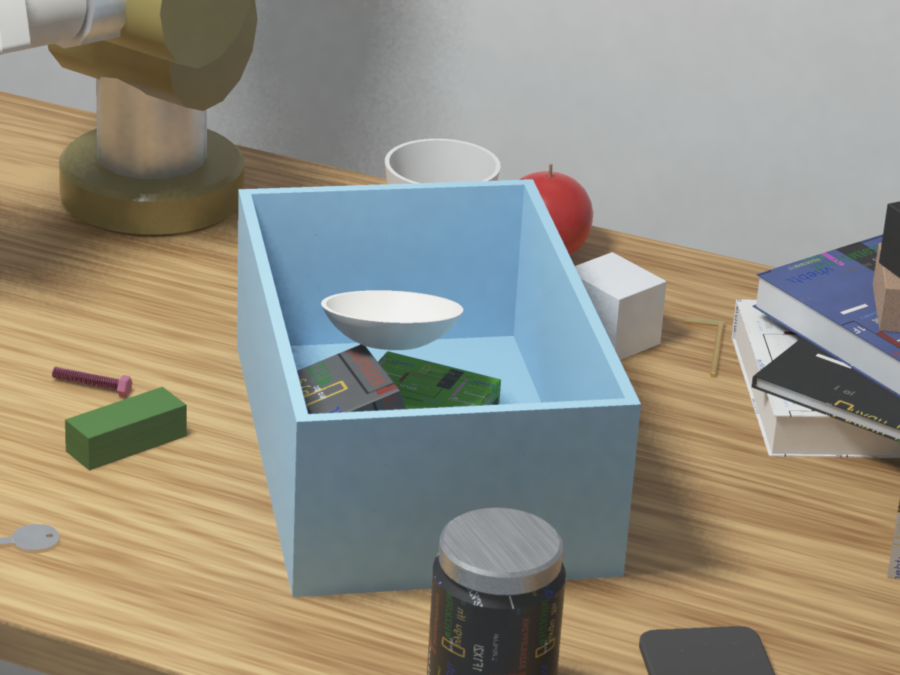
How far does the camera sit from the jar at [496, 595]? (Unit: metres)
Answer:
1.34
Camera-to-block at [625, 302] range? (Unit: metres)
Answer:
1.73
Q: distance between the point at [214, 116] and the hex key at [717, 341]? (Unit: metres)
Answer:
0.72
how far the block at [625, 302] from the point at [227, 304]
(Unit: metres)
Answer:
0.28
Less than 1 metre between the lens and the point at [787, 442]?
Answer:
No.
